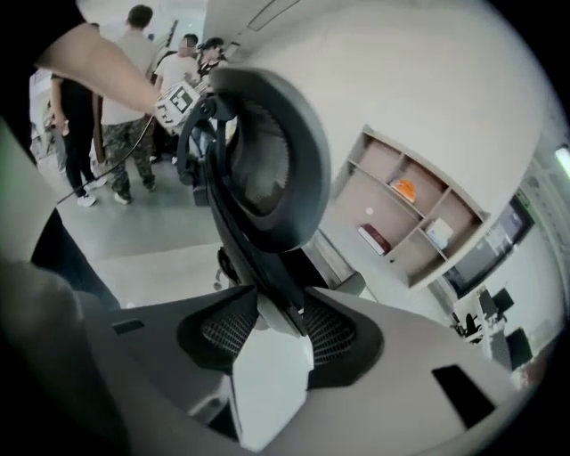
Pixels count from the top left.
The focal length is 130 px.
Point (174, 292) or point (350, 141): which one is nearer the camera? Point (174, 292).
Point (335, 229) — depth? Roughly 35.8 inches.
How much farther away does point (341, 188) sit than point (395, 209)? 12.3 inches farther.
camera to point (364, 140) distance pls 29.6 inches.
